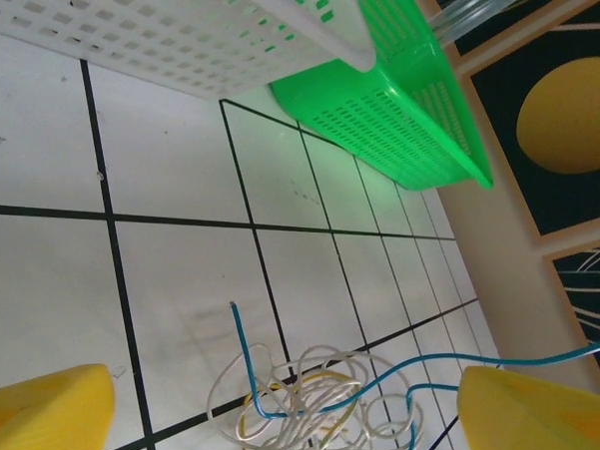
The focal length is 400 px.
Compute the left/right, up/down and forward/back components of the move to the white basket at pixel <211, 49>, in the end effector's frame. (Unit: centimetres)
Left 3.6 centimetres / up 7.1 centimetres / forward 14.9 centimetres

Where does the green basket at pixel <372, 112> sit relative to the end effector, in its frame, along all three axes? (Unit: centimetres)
Right 7.7 centimetres / up 2.2 centimetres / forward 28.1 centimetres

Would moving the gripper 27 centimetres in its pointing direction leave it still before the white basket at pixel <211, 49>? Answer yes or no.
No

